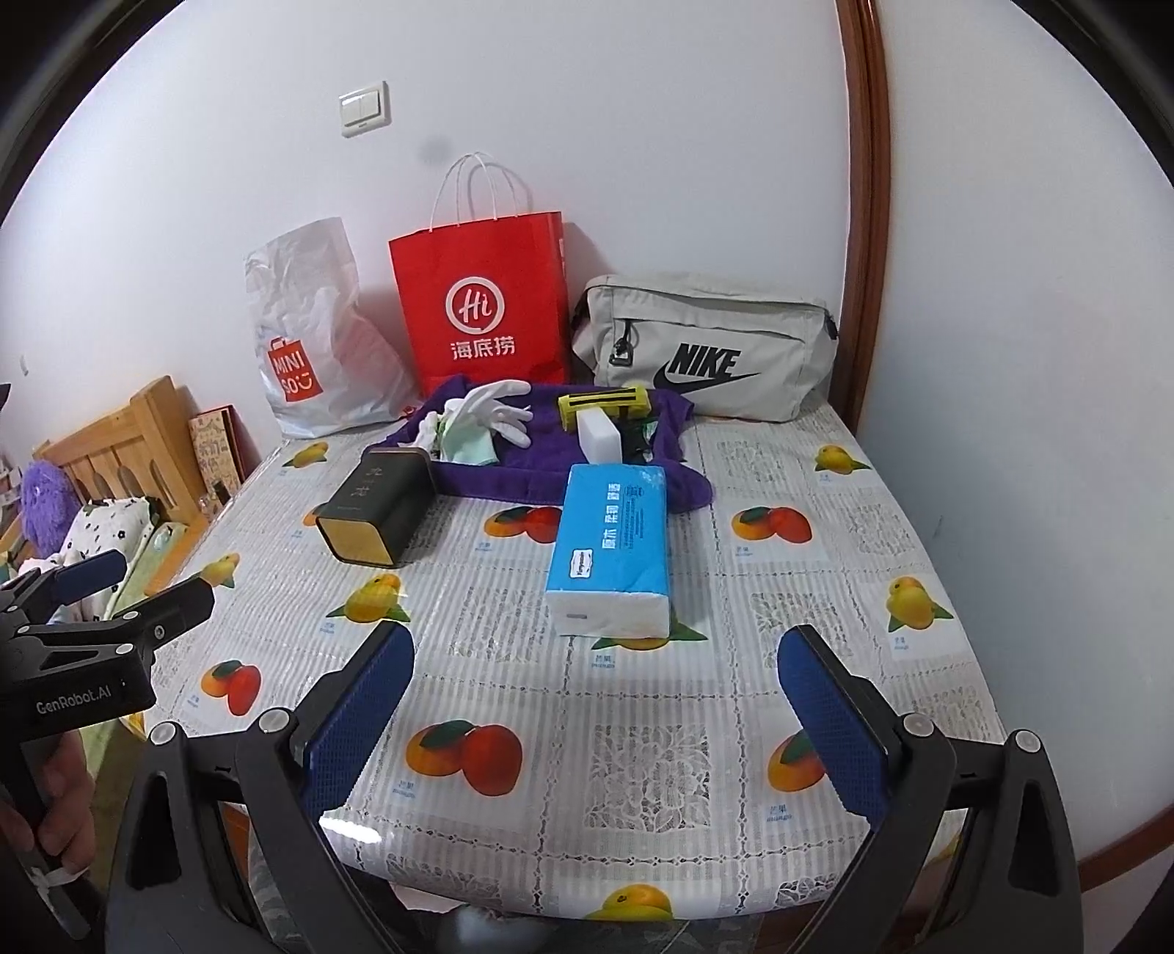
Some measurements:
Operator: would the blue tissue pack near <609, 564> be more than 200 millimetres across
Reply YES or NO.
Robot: NO
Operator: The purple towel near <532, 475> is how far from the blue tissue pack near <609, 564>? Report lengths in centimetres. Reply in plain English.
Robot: The blue tissue pack near <609, 564> and the purple towel near <532, 475> sit about 17 centimetres from each other.
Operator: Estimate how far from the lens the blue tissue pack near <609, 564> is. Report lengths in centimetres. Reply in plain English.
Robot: From the lens, the blue tissue pack near <609, 564> is about 33 centimetres away.
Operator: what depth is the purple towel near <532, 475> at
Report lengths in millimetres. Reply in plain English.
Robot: The purple towel near <532, 475> sits 459 millimetres from the camera.
